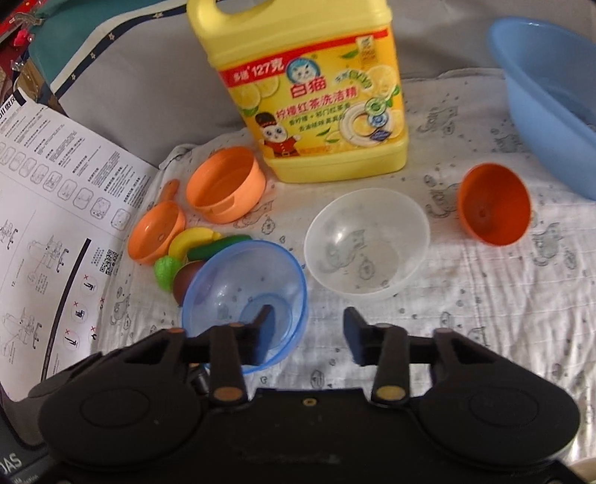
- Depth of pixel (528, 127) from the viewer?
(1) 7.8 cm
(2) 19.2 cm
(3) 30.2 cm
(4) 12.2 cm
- (2) 19.2 cm
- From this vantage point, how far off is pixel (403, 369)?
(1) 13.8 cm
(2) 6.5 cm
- (2) 6.5 cm
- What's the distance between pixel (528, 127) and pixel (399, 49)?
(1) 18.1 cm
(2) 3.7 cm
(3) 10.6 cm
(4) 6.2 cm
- (1) 18.1 cm
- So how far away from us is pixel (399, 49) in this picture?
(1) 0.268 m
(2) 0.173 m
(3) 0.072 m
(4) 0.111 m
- (1) 0.268 m
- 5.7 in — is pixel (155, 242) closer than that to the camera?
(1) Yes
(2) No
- (2) No
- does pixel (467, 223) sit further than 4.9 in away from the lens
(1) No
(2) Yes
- (2) Yes
